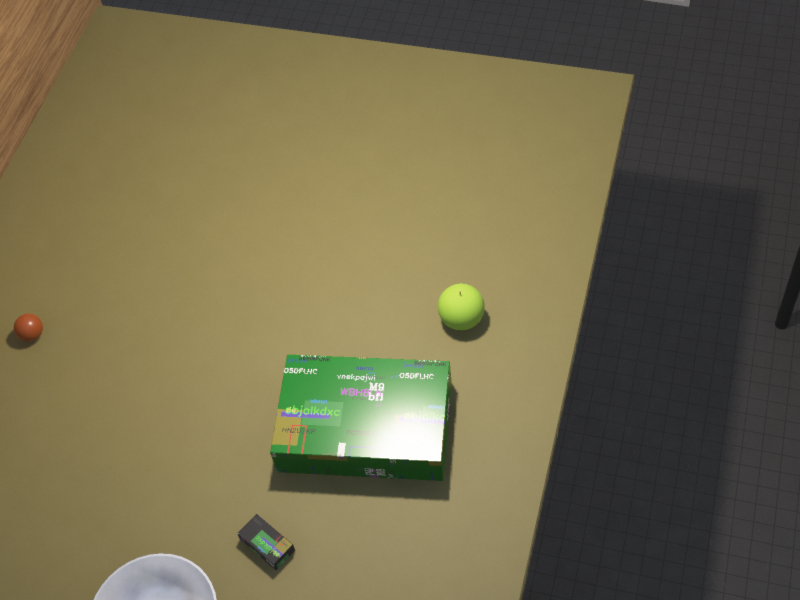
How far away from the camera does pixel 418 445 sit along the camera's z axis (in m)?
1.637

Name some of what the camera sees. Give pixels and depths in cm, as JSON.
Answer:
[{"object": "box", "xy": [363, 417], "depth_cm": 166.8}]

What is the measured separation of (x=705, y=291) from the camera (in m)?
2.713

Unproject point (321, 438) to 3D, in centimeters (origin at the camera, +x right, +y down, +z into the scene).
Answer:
(-10.7, 18.8, 165.5)

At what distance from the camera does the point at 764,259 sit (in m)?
2.748

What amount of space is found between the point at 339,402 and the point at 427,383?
0.409ft

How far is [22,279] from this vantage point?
1926 millimetres

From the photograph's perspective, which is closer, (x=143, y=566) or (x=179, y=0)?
(x=143, y=566)

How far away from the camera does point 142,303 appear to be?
6.170ft

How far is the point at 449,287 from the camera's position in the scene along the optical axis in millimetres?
1786

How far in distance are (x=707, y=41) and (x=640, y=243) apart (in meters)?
0.677

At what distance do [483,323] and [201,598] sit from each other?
56.7 cm

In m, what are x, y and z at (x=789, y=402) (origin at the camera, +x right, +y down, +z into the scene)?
(0.813, 0.214, 2.544)

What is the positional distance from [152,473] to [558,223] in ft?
2.369

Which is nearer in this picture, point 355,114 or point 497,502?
point 497,502

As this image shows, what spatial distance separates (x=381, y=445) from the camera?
1642 millimetres

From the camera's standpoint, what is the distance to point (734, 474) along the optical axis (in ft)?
8.082

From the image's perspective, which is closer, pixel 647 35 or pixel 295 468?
pixel 295 468
